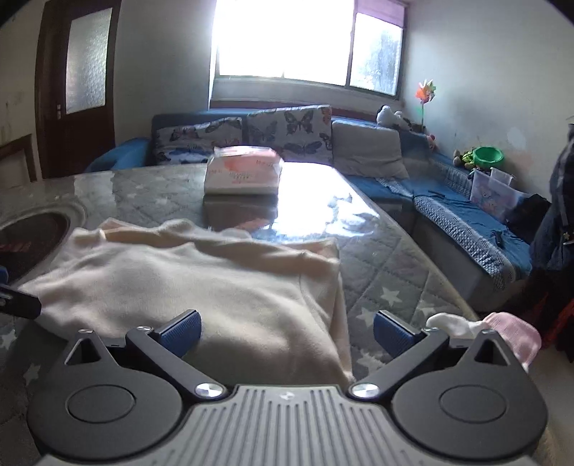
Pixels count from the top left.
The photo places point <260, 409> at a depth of 2 in.
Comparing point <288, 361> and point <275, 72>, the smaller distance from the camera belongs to point <288, 361>.
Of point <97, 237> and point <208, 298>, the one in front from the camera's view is point <208, 298>.
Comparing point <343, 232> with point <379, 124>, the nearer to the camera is point <343, 232>.
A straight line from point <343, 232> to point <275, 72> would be 105 in long.
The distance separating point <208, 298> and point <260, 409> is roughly 5 in.
